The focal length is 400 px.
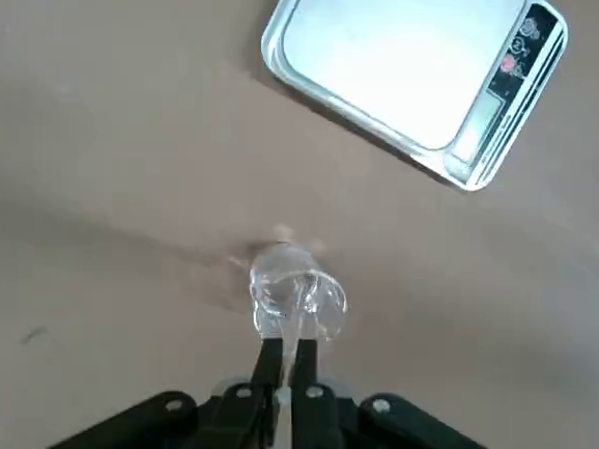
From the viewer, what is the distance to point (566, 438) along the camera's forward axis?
0.429 meters

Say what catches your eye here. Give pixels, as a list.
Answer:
- thin glass rod (286,333)

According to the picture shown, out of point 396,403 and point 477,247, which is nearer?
point 396,403

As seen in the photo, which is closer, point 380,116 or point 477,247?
point 380,116

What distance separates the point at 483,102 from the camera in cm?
29.6

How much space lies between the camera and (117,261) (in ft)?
0.949

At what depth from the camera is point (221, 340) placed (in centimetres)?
31.9

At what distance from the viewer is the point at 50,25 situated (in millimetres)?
250

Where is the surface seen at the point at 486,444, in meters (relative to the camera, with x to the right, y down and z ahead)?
(0.195, 0.229, 0.406)

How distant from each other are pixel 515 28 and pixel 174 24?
0.229 meters

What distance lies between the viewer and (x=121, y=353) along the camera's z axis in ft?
1.001

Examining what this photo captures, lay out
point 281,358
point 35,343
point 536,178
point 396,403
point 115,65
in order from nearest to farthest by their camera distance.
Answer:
point 396,403
point 281,358
point 115,65
point 35,343
point 536,178

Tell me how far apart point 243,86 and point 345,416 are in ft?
0.766

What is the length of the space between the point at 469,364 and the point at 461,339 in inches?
1.21

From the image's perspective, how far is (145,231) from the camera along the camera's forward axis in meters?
0.289

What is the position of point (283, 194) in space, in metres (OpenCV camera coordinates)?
(-0.012, -0.022, 0.303)

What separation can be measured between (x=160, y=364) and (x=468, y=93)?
304 millimetres

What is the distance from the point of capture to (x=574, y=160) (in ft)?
1.147
